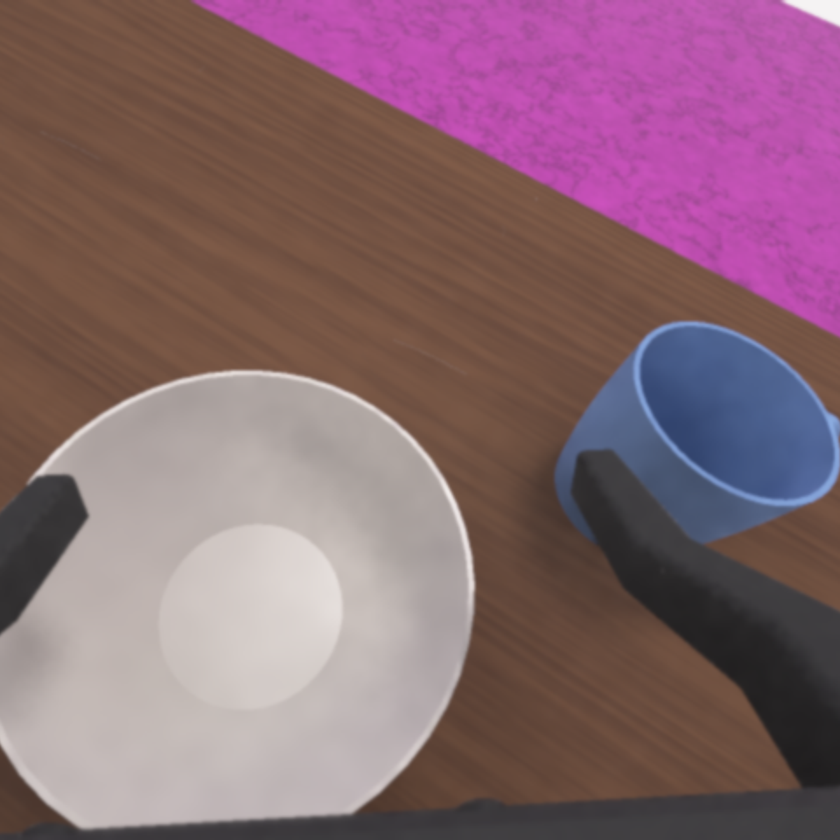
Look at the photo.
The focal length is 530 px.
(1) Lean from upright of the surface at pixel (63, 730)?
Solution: 21 deg.
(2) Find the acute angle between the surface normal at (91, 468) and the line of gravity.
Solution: 75 deg.
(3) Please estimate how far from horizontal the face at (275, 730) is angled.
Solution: 52 deg.
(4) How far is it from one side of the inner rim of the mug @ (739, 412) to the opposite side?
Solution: 6.9 cm.
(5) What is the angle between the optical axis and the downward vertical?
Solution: 35 deg.
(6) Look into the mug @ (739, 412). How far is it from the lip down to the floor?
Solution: 6.5 cm.
